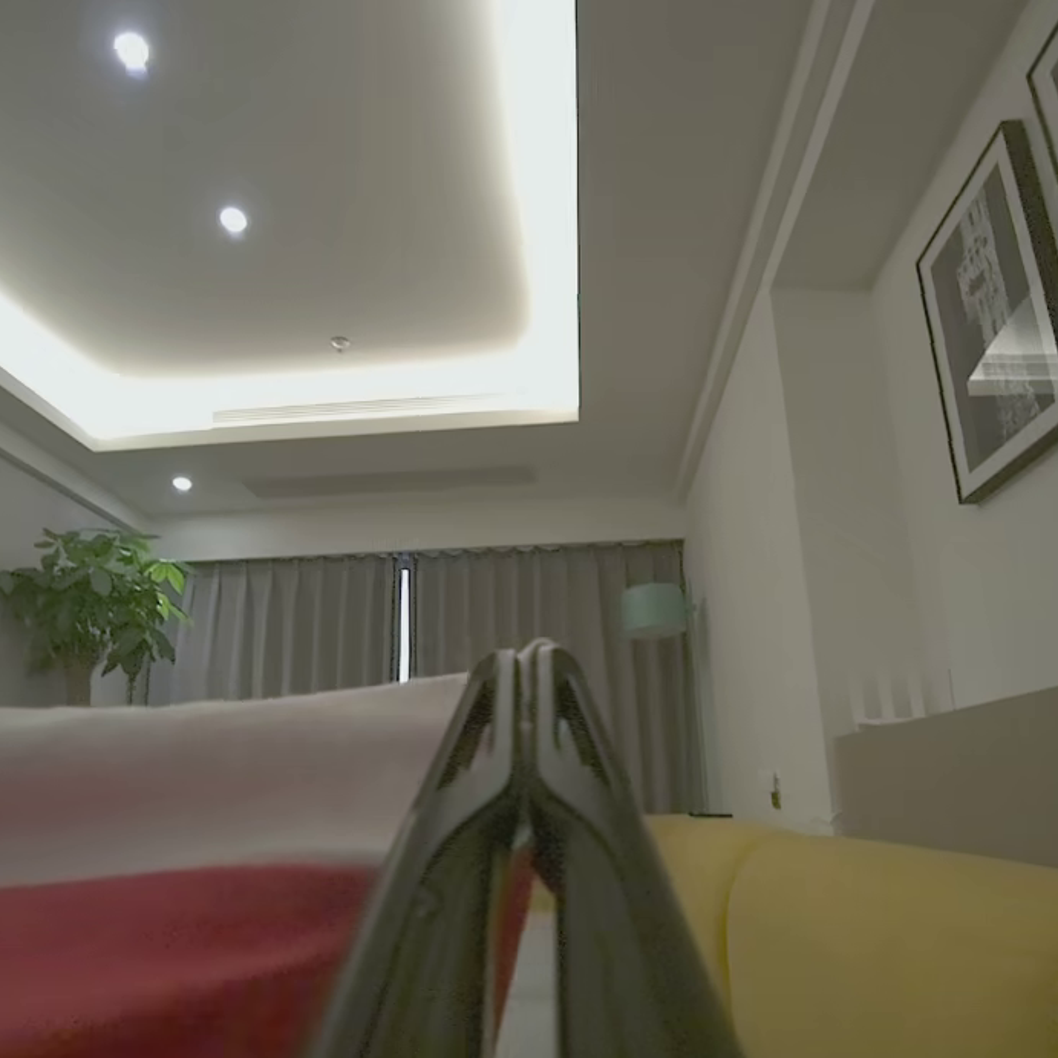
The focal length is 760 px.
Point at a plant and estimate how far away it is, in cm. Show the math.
Location: (92, 599)
Edges: (60, 666), (106, 528)
Apparent size = √((106 - 60)² + (666 - 528)²) = 145 px
Physical size ≈ 63.8 cm
Depth = focal length · physical size / apparent size = 760 · 63.8 / 145 = 334.4 cm
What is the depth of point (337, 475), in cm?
390.5
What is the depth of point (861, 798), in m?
1.639
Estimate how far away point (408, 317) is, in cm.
281.1
